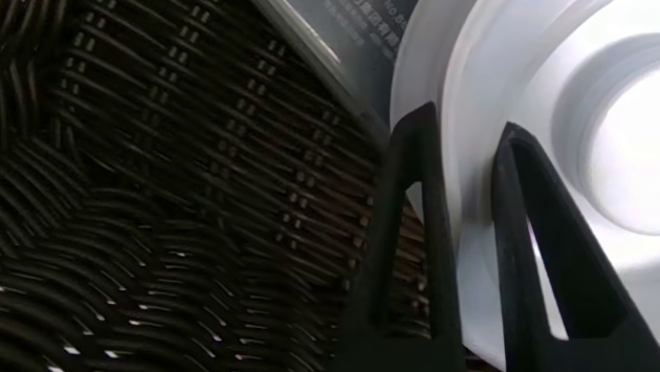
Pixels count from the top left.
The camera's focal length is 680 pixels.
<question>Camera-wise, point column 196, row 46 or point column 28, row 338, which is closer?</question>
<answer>point column 28, row 338</answer>
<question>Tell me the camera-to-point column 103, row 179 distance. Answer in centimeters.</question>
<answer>roughly 17.5 centimeters</answer>
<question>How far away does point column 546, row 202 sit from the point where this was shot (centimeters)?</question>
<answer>roughly 13.2 centimeters</answer>
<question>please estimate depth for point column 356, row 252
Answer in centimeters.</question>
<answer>roughly 18.6 centimeters</answer>
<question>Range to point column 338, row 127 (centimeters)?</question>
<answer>roughly 18.2 centimeters</answer>
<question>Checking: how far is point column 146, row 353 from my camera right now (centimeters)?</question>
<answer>roughly 13.2 centimeters</answer>
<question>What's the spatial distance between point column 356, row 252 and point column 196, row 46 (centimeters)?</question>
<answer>roughly 6.8 centimeters</answer>
